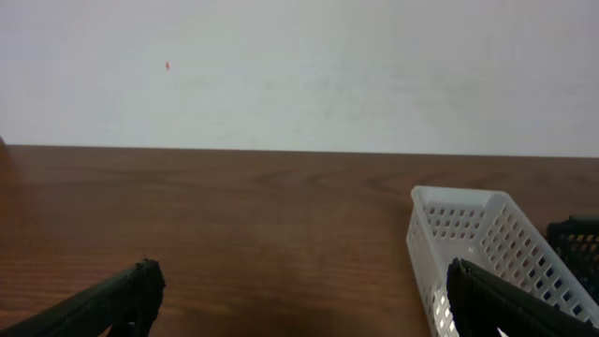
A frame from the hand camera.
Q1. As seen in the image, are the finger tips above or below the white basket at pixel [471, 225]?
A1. below

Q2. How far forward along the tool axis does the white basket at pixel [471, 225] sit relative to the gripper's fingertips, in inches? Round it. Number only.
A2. 11

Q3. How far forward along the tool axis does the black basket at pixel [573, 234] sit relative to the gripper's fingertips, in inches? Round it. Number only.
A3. 9

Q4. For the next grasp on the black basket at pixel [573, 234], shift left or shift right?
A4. right

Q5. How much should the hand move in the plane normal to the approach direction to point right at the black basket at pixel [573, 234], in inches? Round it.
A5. right: 13; down: 7

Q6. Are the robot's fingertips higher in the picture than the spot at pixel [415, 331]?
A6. yes

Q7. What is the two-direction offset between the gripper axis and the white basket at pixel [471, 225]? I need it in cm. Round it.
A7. right: 24; down: 18

